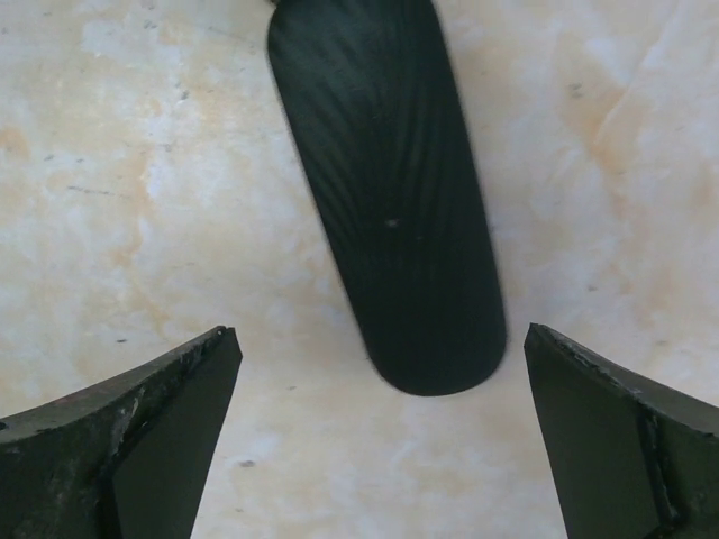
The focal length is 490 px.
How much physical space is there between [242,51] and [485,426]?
19.7cm

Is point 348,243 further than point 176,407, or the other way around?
point 348,243

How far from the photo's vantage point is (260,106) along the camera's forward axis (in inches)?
7.88

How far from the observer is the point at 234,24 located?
19.4 cm

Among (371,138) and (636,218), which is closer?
(371,138)

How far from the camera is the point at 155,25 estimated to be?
7.65 inches

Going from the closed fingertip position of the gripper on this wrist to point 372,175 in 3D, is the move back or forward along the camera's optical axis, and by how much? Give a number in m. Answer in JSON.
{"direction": "forward", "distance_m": 0.037}

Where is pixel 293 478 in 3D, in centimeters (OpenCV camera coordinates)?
(-3.1, 10.1, 23.4)

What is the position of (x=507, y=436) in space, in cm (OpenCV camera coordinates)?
(7.2, 8.1, 23.1)

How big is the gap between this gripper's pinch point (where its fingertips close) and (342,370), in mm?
80

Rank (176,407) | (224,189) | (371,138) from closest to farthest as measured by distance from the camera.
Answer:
(176,407), (371,138), (224,189)

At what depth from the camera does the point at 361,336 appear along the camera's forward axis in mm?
218

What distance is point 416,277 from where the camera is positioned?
0.642ft

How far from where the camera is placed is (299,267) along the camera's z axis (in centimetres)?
21.4

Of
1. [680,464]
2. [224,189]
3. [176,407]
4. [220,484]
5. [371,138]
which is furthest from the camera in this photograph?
[220,484]

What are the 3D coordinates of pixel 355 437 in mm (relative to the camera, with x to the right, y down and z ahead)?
(-1, 80, 230)

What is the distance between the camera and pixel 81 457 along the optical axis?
0.252 feet

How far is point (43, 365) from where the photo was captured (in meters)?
0.22

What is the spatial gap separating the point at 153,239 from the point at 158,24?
0.09 metres

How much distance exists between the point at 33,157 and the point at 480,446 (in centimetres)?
23.3

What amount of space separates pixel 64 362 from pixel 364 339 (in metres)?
0.13

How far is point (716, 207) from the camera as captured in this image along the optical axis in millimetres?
209

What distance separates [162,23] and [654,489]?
8.55 inches

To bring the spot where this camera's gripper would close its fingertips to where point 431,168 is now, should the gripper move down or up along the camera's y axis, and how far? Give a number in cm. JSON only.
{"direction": "up", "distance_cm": 6.0}

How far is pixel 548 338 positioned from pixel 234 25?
166mm

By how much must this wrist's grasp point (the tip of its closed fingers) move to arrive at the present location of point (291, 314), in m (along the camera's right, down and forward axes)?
(-0.036, -0.001, 0.069)

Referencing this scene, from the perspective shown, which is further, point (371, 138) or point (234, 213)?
point (234, 213)
